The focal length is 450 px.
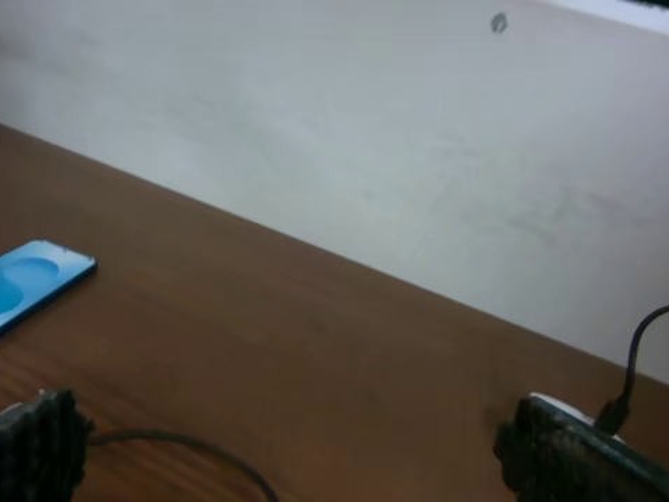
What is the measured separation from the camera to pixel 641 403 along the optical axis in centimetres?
55.6

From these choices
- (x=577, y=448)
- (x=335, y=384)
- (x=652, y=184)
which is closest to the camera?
(x=577, y=448)

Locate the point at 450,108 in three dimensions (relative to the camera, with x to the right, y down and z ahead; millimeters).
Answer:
(140, -173, 559)

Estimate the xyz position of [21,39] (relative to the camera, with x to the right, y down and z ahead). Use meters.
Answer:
(-0.479, -0.324, 0.650)

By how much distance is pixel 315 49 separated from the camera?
22.35 inches

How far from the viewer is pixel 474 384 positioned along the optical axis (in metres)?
0.479

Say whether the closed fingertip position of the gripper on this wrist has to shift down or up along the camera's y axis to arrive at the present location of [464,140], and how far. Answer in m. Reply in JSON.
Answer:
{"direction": "up", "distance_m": 0.171}

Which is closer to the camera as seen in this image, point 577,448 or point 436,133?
point 577,448

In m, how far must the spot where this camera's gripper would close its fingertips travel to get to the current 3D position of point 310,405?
0.295

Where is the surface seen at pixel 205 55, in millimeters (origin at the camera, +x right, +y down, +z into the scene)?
(-175, -266, 600)

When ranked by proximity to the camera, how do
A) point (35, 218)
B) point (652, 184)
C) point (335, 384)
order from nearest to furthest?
1. point (335, 384)
2. point (35, 218)
3. point (652, 184)

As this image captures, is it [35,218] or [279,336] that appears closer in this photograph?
[279,336]

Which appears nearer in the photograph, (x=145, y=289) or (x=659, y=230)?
(x=145, y=289)

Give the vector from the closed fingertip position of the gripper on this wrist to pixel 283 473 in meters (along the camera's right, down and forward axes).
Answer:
(-0.027, 0.118, 0.214)

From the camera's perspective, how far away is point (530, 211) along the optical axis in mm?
582

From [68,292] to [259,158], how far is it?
1.054 feet

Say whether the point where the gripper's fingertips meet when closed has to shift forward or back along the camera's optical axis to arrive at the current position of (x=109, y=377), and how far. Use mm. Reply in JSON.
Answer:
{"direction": "forward", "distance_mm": 235}

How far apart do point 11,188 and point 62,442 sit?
0.583 metres

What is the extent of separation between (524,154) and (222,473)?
1.577ft

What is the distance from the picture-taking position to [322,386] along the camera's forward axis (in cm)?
40.0

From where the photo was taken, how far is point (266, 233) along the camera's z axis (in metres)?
0.649

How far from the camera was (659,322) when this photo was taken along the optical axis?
601 millimetres

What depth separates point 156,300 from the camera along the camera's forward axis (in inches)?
16.99

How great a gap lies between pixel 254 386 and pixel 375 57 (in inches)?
16.22

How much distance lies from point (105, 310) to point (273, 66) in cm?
37.5

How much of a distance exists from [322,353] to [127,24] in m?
0.528

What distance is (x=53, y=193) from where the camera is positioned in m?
0.559
